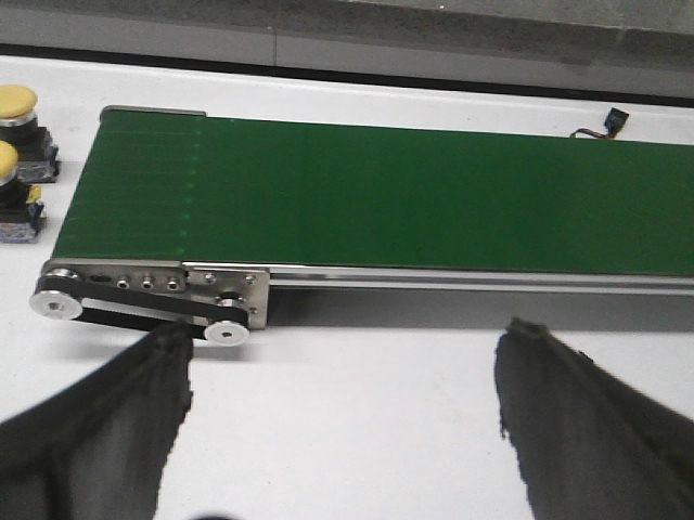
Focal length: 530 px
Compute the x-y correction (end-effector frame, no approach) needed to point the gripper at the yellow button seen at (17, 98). Slide 24.3cm left and 2.9cm up.
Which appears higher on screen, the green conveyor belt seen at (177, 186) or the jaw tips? The green conveyor belt seen at (177, 186) is higher in the photo.
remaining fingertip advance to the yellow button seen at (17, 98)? About 32.2cm, forward only.
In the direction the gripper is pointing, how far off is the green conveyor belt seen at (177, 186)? Still 26.5cm.
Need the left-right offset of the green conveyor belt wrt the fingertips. About 11.5cm left.
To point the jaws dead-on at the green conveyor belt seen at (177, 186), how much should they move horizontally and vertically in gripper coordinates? Move the gripper 11.5cm left and 2.5cm down.
